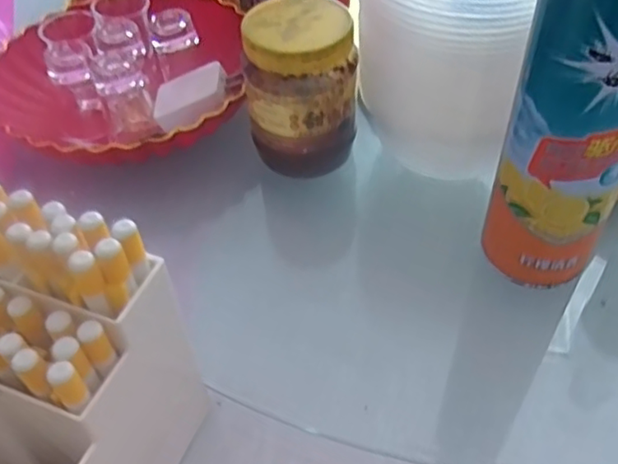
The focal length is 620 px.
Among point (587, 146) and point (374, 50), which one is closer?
point (587, 146)

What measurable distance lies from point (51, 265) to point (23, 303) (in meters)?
0.02

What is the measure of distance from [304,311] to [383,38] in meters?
0.26

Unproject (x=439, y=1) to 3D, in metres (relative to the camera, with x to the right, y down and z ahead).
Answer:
(0.072, -0.127, 0.344)

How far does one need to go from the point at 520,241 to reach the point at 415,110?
107 millimetres

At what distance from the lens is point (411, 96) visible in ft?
1.28

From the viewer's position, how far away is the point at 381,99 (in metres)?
0.40

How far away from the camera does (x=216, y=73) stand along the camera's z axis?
1.525 feet

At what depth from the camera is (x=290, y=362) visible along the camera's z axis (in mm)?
556

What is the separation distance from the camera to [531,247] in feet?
1.15

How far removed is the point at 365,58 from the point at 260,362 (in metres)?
0.29

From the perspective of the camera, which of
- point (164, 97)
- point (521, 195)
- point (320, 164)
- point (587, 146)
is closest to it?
point (587, 146)

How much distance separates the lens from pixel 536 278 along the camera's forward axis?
362mm

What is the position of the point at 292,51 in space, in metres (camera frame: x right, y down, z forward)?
(-0.010, -0.105, 0.364)

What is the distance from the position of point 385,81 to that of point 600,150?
14.8 cm

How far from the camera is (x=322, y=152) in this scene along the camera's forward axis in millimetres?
425

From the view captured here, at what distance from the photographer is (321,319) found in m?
0.55

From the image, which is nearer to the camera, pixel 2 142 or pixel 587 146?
pixel 587 146

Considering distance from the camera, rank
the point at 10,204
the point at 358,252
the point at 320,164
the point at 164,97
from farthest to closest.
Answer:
the point at 358,252 > the point at 164,97 > the point at 320,164 > the point at 10,204

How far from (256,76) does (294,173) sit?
3.02 inches

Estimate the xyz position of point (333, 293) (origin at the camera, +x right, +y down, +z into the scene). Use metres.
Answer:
(0.022, 0.055, 0.546)

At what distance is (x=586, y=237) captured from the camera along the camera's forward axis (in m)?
0.34

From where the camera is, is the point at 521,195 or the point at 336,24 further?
the point at 336,24
